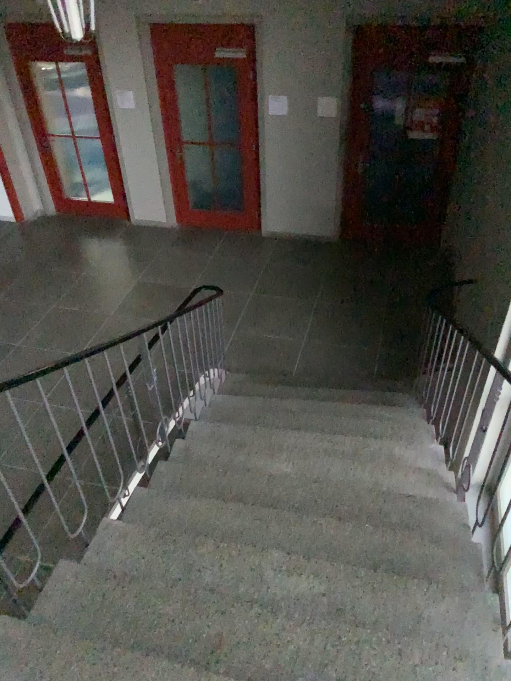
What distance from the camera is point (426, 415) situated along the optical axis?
4.08 m

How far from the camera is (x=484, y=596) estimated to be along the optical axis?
2.19 m

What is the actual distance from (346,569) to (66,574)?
107 cm

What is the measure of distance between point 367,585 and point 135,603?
0.87 m

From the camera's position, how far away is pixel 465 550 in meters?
2.44

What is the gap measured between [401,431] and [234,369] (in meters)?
1.63

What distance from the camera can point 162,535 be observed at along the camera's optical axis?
7.91ft

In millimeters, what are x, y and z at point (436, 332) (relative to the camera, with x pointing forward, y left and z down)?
(4266, -1378, -5)

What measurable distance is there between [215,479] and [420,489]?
1081 millimetres

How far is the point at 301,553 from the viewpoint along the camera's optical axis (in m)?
2.33

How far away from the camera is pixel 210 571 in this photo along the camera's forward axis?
7.17 feet

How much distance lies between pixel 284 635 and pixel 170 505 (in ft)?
3.13

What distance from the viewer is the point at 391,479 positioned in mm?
3076

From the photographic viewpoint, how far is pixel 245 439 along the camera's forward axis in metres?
3.54

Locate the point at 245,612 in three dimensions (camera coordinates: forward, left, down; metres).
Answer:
(1.97, 0.03, 0.98)

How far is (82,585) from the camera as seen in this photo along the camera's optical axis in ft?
6.64

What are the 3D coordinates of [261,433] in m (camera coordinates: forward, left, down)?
(3.64, -0.04, 0.65)
